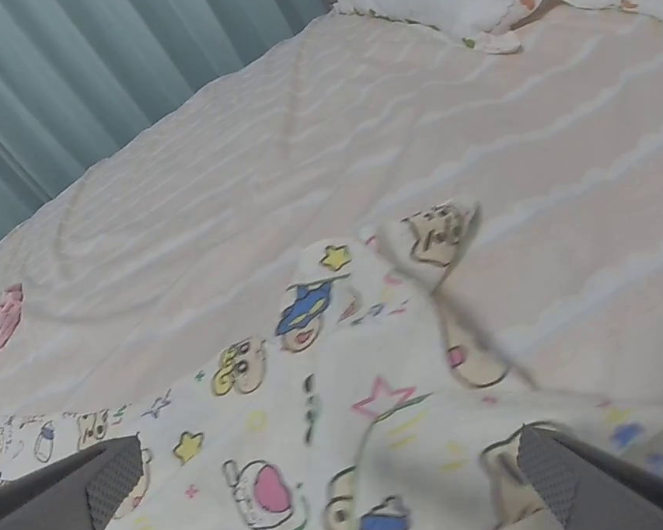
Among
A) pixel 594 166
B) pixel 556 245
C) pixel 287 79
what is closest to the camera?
pixel 556 245

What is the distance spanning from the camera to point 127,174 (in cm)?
82.0

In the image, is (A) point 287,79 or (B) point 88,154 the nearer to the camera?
(A) point 287,79

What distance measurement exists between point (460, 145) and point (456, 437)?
251 millimetres

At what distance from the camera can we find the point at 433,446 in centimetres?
14.8

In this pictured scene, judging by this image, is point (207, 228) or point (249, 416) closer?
point (249, 416)

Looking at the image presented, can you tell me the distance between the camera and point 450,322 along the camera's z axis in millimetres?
180

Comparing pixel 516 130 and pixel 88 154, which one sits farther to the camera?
pixel 88 154

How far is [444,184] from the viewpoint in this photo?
0.988 ft

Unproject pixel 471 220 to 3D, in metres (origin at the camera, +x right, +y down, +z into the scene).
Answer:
(0.095, -0.030, 0.265)

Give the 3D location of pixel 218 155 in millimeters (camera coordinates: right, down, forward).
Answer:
(-175, -170, 598)

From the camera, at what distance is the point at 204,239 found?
42.8cm

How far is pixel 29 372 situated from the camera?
1.402 ft

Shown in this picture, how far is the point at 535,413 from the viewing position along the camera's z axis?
0.14 m

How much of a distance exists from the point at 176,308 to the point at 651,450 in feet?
1.16

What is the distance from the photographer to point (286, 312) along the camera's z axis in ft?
0.90

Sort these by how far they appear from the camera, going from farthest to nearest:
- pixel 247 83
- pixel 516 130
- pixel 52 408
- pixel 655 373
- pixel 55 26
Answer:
pixel 55 26 → pixel 247 83 → pixel 52 408 → pixel 516 130 → pixel 655 373

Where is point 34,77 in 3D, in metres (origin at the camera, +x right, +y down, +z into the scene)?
(-1.056, -0.655, 1.128)

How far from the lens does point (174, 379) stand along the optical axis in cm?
29.5

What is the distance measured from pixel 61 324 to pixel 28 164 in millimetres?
1289

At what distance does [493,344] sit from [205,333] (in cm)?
21.8

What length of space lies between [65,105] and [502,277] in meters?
1.56

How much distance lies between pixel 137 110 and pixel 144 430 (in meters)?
1.36
